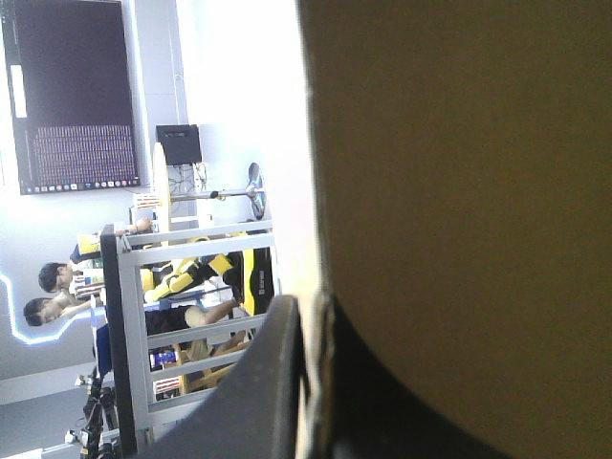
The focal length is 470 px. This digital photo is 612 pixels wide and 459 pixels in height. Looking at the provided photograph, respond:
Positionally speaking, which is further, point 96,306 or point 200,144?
point 200,144

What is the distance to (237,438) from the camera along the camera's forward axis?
6.2cm

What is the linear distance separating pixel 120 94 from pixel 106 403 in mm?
3061

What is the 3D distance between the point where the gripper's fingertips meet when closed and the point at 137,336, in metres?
1.587

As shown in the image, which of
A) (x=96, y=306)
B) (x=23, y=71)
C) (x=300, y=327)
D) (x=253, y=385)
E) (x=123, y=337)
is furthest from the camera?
(x=23, y=71)

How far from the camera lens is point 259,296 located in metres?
2.970

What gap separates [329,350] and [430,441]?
30 millimetres

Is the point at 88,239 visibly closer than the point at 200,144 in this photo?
Yes

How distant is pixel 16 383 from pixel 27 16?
3238 millimetres

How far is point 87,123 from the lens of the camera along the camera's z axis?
172.06 inches

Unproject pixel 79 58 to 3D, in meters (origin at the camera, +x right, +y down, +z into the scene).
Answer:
(-2.000, -1.327, 4.296)

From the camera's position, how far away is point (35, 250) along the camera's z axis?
4293mm

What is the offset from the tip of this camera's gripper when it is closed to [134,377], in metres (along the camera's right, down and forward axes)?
(-0.551, 0.530, 1.441)

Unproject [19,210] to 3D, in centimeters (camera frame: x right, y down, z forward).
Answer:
(-252.4, 4.3, 427.0)

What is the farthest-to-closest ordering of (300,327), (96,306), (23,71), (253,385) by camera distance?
(23,71), (96,306), (300,327), (253,385)

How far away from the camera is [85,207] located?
4.395 metres

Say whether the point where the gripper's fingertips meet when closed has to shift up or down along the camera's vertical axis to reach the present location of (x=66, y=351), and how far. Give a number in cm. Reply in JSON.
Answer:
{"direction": "down", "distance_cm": 129.7}

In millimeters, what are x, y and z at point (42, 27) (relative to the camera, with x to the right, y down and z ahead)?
(-2266, -1564, 4173)

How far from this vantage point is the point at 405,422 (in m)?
0.066

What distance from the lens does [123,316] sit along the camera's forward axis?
151.1cm

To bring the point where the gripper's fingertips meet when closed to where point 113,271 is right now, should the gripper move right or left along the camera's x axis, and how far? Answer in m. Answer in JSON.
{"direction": "left", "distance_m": 0.584}

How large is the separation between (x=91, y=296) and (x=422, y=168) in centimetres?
248.2

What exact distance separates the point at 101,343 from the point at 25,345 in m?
2.916

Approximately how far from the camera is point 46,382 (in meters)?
4.321

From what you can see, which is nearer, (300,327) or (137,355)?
(300,327)

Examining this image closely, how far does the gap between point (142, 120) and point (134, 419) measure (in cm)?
337.7

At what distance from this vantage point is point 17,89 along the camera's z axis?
164.71 inches
